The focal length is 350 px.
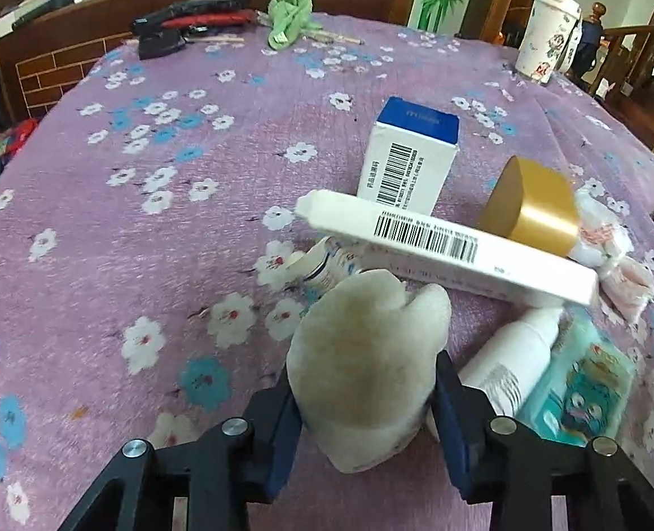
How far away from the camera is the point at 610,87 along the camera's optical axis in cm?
197.7

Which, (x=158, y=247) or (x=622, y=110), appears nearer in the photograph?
(x=158, y=247)

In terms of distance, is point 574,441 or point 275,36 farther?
point 275,36

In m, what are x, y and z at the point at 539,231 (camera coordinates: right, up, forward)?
(0.092, 0.015, 0.131)

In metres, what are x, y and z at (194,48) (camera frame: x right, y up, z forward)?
(-0.192, 0.297, 0.387)

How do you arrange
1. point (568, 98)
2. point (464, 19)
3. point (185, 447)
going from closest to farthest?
point (185, 447) < point (568, 98) < point (464, 19)

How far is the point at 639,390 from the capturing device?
137mm

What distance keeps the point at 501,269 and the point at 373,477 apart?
9.2cm

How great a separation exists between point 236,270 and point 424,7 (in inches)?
38.61

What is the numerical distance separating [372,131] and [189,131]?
0.184 m

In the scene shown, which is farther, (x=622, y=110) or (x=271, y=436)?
(x=622, y=110)

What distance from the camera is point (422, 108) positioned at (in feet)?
0.459

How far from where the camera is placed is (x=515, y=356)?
0.121 m

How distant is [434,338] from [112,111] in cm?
34.3

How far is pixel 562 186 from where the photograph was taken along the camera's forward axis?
14.5 cm

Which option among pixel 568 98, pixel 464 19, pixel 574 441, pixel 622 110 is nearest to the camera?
pixel 574 441

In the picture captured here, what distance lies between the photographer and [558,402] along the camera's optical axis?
0.117 meters

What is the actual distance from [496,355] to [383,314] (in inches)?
2.35

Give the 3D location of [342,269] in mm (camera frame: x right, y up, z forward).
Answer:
(6, -1, 135)

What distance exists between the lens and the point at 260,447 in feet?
0.243

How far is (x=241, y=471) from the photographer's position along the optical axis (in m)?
0.068

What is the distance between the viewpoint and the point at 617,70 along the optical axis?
1.876 meters

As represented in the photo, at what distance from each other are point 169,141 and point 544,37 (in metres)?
0.590
